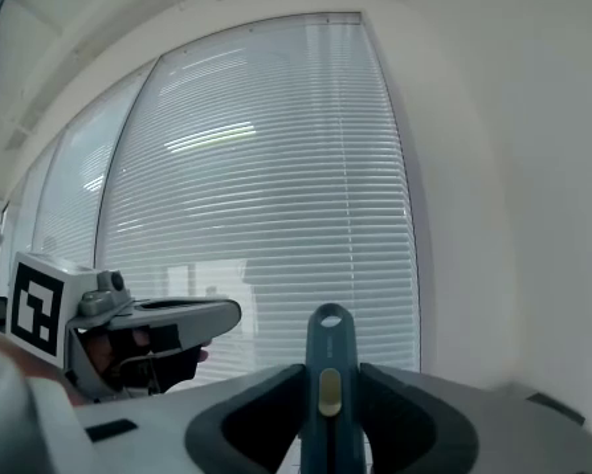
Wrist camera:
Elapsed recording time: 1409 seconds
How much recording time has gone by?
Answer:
1409 seconds of recording time have gone by.
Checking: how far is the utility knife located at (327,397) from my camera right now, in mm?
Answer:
about 83 mm
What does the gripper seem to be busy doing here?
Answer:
It seems to be holding up a dark teal tool that looks like a utility knife.
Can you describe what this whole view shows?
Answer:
The camera looks toward tall glass panels with closed white horizontal blinds, set in a pale wall. In the foreground, dark gripper fingers hold an upright dark teal tool with a yellowish slider. At the left, another grey and white gripper device carries a black and white square marker, with part of a hand visible.
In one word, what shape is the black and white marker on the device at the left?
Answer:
Square
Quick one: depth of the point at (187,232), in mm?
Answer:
about 558 mm
